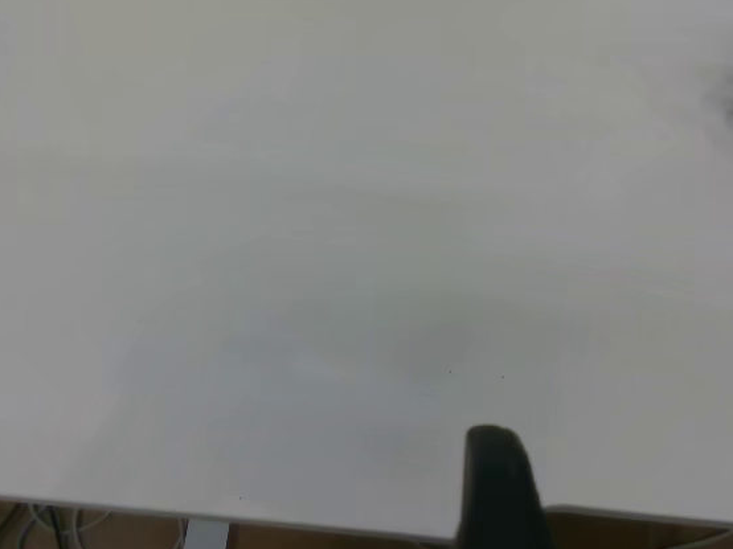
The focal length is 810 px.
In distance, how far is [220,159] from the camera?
556mm

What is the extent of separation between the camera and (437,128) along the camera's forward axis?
571 millimetres

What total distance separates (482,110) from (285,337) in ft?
0.72

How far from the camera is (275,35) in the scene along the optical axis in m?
0.61

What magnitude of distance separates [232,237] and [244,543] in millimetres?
1067

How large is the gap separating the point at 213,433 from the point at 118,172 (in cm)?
19.6

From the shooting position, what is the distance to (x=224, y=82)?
1.921 feet

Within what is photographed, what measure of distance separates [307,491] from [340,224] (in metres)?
0.18

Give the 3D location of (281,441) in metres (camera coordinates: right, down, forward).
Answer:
(-0.050, 0.097, 0.469)

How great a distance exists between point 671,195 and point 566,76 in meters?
0.12

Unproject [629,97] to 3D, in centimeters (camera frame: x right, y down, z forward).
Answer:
(18.7, -12.6, 58.6)

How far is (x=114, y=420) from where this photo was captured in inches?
18.63

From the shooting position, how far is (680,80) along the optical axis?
594 millimetres

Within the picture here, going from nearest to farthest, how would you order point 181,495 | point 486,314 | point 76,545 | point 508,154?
point 181,495 → point 486,314 → point 508,154 → point 76,545

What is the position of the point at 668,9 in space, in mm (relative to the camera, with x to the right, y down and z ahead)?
(228, -200, 624)

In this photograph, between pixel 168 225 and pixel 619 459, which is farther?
pixel 168 225

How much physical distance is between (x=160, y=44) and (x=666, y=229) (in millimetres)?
379

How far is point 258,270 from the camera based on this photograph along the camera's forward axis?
0.52 metres

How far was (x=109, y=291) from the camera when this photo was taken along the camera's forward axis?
1.674 feet

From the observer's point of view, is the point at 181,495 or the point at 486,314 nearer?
the point at 181,495

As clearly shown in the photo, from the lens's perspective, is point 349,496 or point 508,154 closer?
point 349,496

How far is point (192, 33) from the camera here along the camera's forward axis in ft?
1.99

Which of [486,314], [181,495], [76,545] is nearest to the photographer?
[181,495]
